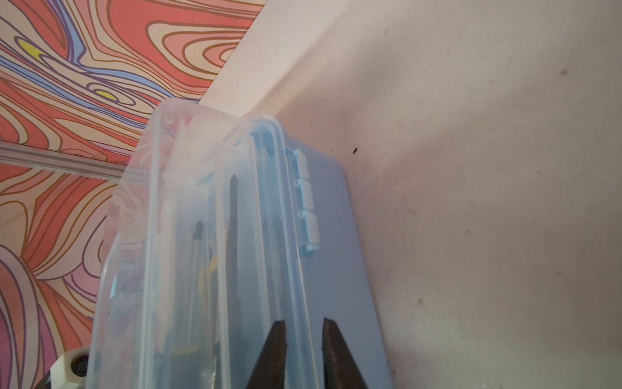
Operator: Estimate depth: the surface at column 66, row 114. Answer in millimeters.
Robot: Roughly 486 mm.
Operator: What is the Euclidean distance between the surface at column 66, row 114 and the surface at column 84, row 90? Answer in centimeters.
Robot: Roughly 9.2 cm.
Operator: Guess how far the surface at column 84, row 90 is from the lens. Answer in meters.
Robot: Roughly 0.446 m.
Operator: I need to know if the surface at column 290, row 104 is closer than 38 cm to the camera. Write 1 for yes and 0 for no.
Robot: 1
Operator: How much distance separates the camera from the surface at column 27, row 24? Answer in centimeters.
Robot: Roughly 34.1 cm.
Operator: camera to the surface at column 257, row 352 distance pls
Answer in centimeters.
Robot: Roughly 11.3 cm.
